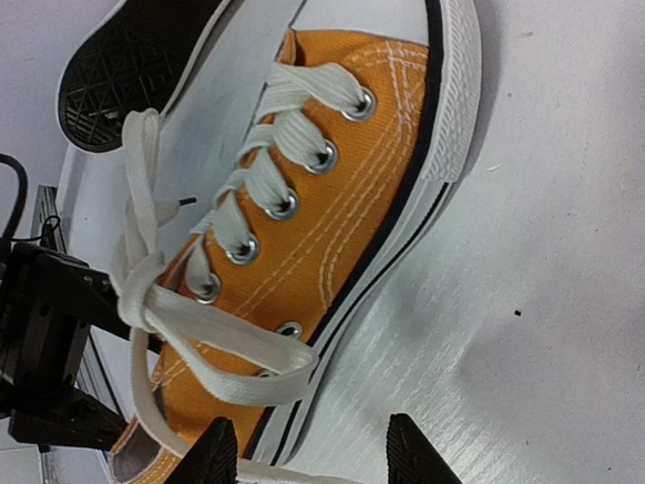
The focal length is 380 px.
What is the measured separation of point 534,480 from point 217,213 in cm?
13.2

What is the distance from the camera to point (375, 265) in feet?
0.38

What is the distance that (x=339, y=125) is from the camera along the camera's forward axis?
0.10m

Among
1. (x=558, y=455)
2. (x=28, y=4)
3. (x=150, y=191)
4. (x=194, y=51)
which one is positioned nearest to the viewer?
(x=558, y=455)

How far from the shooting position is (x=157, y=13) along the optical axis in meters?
0.21

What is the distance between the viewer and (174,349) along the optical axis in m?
0.11

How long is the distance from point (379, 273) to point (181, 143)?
0.19 metres

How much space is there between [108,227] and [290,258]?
12.54 inches

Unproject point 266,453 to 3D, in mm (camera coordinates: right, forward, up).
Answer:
(-23, 140, -87)

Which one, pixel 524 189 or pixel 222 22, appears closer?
pixel 524 189

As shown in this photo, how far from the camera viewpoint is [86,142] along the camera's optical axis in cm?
26.9

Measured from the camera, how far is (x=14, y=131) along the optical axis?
48.3 centimetres

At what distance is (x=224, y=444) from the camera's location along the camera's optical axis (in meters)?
0.08

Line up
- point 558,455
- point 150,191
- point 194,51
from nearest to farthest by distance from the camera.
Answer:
point 558,455, point 150,191, point 194,51

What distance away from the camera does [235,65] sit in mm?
215

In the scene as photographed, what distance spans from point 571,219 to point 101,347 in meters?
0.42

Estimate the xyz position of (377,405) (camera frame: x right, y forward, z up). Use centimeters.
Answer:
(2.1, 13.7, -6.3)

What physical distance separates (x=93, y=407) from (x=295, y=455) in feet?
0.41

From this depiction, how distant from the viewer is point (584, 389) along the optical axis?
90mm

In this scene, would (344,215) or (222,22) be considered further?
(222,22)

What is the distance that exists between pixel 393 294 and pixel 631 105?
104 millimetres

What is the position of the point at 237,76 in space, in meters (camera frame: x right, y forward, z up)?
(-0.051, 0.212, 0.099)

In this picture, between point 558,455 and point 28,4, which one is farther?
point 28,4
